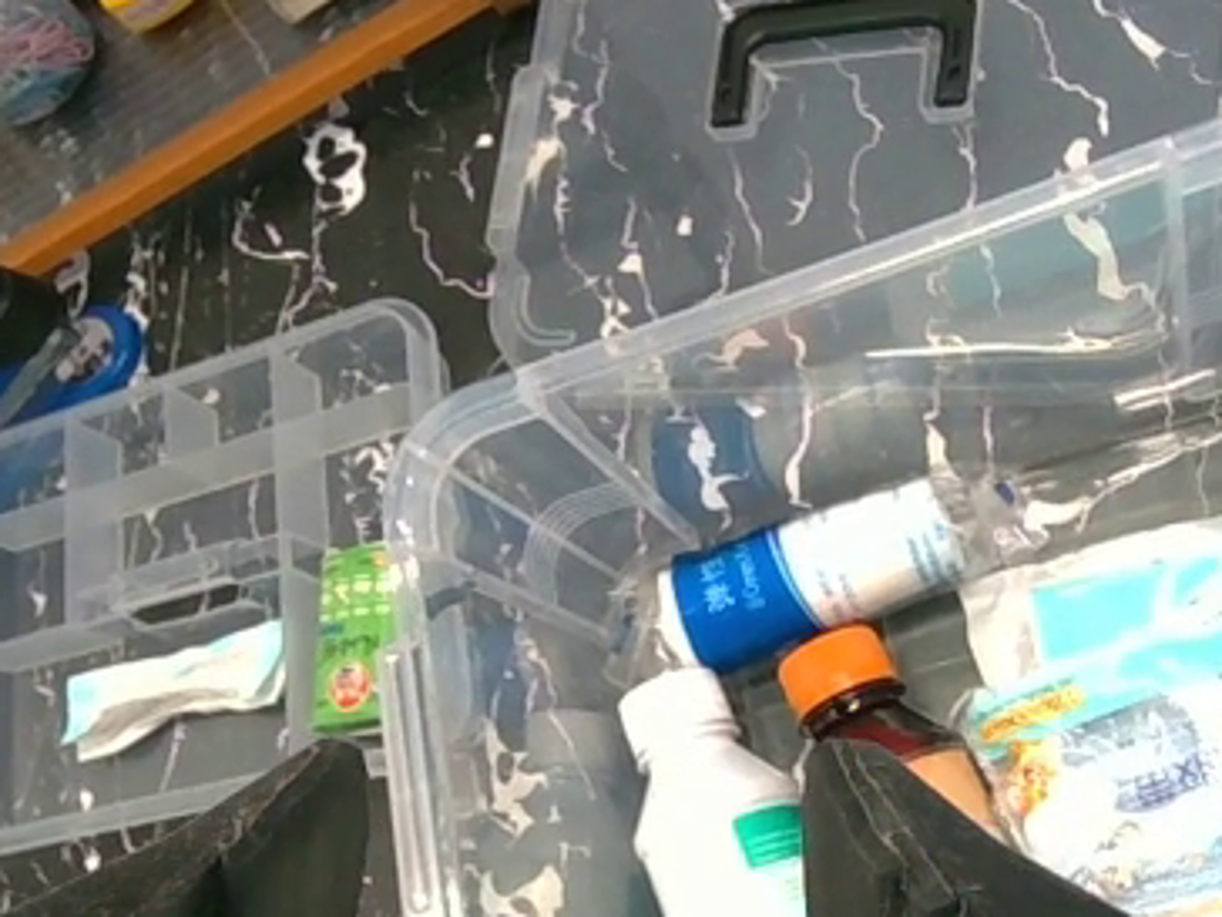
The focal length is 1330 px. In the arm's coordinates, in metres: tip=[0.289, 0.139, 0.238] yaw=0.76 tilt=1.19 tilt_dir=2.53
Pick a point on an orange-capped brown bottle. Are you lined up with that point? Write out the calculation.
Orange-capped brown bottle: at (840, 686)
Going straight down, the gripper lands at: (959, 882)
Gap right in the picture ~ -0.021 m
Gap up in the picture ~ 0.048 m
Picture right, in the arm's axes = (cos(yaw), sin(yaw)) = (cos(0.76), sin(0.76)) = (0.725, 0.689)
Picture up, in the arm's axes = (-sin(yaw), cos(yaw)) = (-0.689, 0.725)
Move = gap right * picture right + gap up * picture up = -0.021 * (0.725, 0.689) + 0.048 * (-0.689, 0.725) = (-0.048, 0.020) m
New position = tip + move = (0.289, 0.139) + (-0.048, 0.020) = (0.241, 0.159) m
Length of the move = sqrt((-0.048)**2 + 0.020**2) = 0.052 m
Lined up (within 0.02 m)? 0.052 >= 0.02, so no
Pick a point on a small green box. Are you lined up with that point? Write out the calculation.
Small green box: at (357, 619)
Going straight down, the gripper lands at: (959, 882)
Gap right in the picture ~ -0.176 m
Gap up in the picture ~ 0.083 m
Picture right, in the arm's axes = (cos(yaw), sin(yaw)) = (cos(0.76), sin(0.76)) = (0.725, 0.689)
Picture up, in the arm's axes = (-sin(yaw), cos(yaw)) = (-0.689, 0.725)
Move = gap right * picture right + gap up * picture up = -0.176 * (0.725, 0.689) + 0.083 * (-0.689, 0.725) = (-0.185, -0.061) m
New position = tip + move = (0.289, 0.139) + (-0.185, -0.061) = (0.104, 0.078) m
Length of the move = sqrt((-0.185)**2 + (-0.061)**2) = 0.195 m
Lined up (within 0.02 m)? 0.195 >= 0.02, so no
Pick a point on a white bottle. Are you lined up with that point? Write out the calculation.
White bottle: at (723, 807)
Going straight down, the gripper lands at: (959, 882)
Gap right in the picture ~ -0.051 m
Gap up in the picture ~ 0.018 m
Picture right, in the arm's axes = (cos(yaw), sin(yaw)) = (cos(0.76), sin(0.76)) = (0.725, 0.689)
Picture up, in the arm's axes = (-sin(yaw), cos(yaw)) = (-0.689, 0.725)
Move = gap right * picture right + gap up * picture up = -0.051 * (0.725, 0.689) + 0.018 * (-0.689, 0.725) = (-0.049, -0.022) m
New position = tip + move = (0.289, 0.139) + (-0.049, -0.022) = (0.240, 0.117) m
Length of the move = sqrt((-0.049)**2 + (-0.022)**2) = 0.054 m
Lined up (within 0.02 m)? 0.054 >= 0.02, so no
